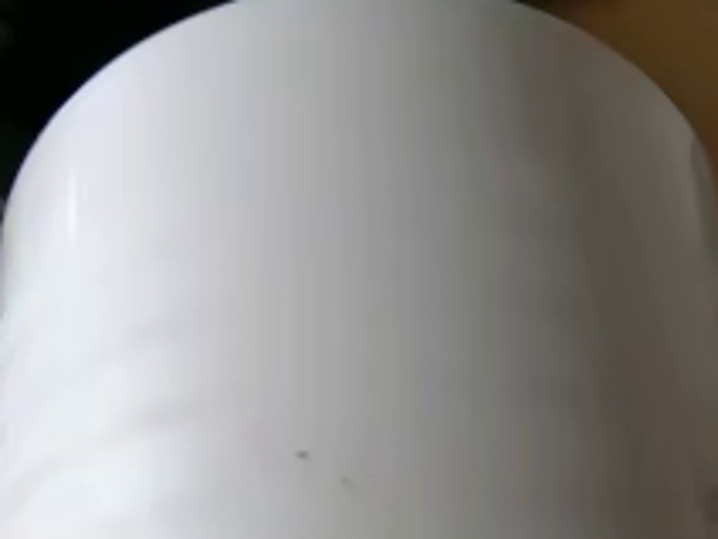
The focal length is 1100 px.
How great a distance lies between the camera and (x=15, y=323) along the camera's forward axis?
0.300 ft

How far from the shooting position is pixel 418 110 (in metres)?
0.084

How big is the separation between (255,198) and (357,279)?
0.035 feet

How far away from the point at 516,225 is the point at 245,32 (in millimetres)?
27

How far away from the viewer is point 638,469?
0.075 m

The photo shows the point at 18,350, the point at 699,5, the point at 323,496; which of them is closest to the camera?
the point at 323,496

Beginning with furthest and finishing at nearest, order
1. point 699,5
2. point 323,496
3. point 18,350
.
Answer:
point 699,5, point 18,350, point 323,496

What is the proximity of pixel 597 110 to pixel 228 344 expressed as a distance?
0.122 feet

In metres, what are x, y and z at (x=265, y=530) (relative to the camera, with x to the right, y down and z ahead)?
(-0.006, 0.016, 0.068)

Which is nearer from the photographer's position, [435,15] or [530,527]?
[530,527]

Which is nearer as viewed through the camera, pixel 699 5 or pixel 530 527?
pixel 530 527

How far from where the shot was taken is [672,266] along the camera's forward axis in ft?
0.288

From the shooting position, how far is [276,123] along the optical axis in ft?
0.276

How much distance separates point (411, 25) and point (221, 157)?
1.9 cm

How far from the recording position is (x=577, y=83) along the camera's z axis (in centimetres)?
9.2

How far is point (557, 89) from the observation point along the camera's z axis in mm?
90

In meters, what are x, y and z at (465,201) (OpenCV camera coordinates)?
(0.008, -0.005, 0.081)

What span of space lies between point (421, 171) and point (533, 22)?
20 mm

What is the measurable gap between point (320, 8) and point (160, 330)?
0.029 meters

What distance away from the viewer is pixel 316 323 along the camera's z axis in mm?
75

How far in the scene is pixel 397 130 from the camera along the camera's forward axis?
0.273 ft

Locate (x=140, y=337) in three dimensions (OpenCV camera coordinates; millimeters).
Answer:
(-16, 5, 79)
